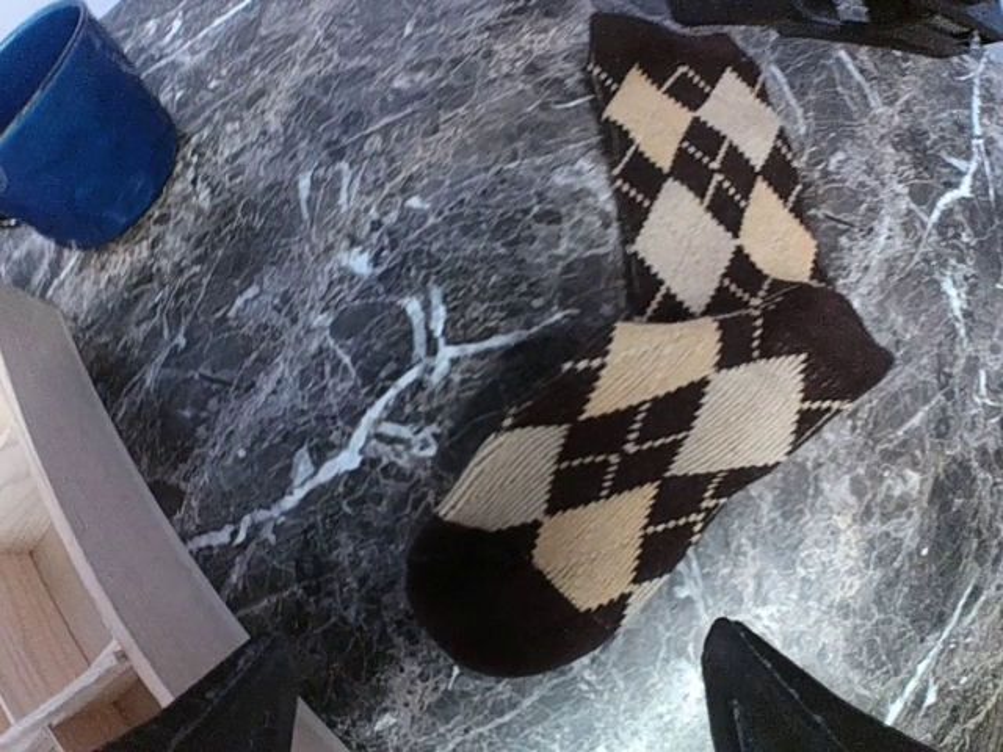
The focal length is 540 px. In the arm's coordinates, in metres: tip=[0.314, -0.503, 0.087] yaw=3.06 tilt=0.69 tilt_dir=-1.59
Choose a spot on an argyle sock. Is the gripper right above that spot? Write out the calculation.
Argyle sock: pixel (575, 509)
Where the gripper would land: (508, 611)
Gap right in the image ~ 0.020 m
Gap up in the image ~ 0.030 m
Image right, in the arm's axes = (cos(yaw), sin(yaw)) = (cos(3.06), sin(3.06)) = (-0.997, 0.082)
Image up, in the arm's axes = (-sin(yaw), cos(yaw)) = (-0.082, -0.997)
Move = gap right * image right + gap up * image up = 0.020 * (-0.997, 0.082) + 0.030 * (-0.082, -0.997) = (-0.022, -0.028) m
Goal = tip + move = (0.314, -0.503) + (-0.022, -0.028) = (0.292, -0.531) m
Length of the move = sqrt((-0.022)**2 + (-0.028)**2) = 0.036 m
Lined up (within 0.02 m)? 0.036 >= 0.02, so no
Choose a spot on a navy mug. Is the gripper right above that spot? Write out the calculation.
Navy mug: pixel (88, 141)
Where the gripper would land: (508, 611)
Gap right in the image ~ -0.152 m
Gap up in the image ~ 0.154 m
Image right, in the arm's axes = (cos(yaw), sin(yaw)) = (cos(3.06), sin(3.06)) = (-0.997, 0.082)
Image up, in the arm's axes = (-sin(yaw), cos(yaw)) = (-0.082, -0.997)
Move = gap right * image right + gap up * image up = -0.152 * (-0.997, 0.082) + 0.154 * (-0.082, -0.997) = (0.139, -0.166) m
Goal = tip + move = (0.314, -0.503) + (0.139, -0.166) = (0.453, -0.669) m
Length of the move = sqrt(0.139**2 + (-0.166)**2) = 0.217 m
Lined up (within 0.02 m)? 0.217 >= 0.02, so no
